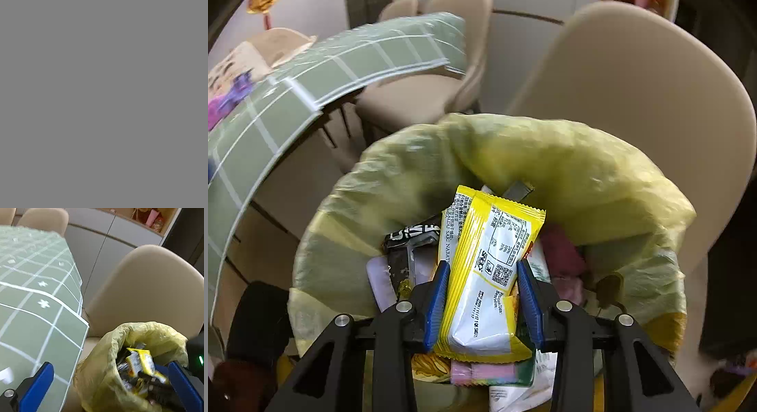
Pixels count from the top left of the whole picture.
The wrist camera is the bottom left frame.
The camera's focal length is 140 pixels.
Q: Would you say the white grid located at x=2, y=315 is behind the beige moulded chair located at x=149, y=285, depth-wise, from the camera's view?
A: no
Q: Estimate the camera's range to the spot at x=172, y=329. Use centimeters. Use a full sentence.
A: The camera sees the spot at x=172, y=329 at a depth of 32.6 cm.
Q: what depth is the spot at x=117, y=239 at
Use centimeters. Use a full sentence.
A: From where the picture was taken, the spot at x=117, y=239 is about 105.7 cm away.
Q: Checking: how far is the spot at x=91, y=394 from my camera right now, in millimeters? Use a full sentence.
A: The distance from the camera to the spot at x=91, y=394 is 227 mm.
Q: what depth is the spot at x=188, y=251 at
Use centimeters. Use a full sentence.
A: The camera is separated from the spot at x=188, y=251 by 235.0 cm.
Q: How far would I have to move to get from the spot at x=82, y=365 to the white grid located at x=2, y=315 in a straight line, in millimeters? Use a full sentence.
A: The white grid located at x=2, y=315 lies at a distance from the spot at x=82, y=365 of about 194 mm.
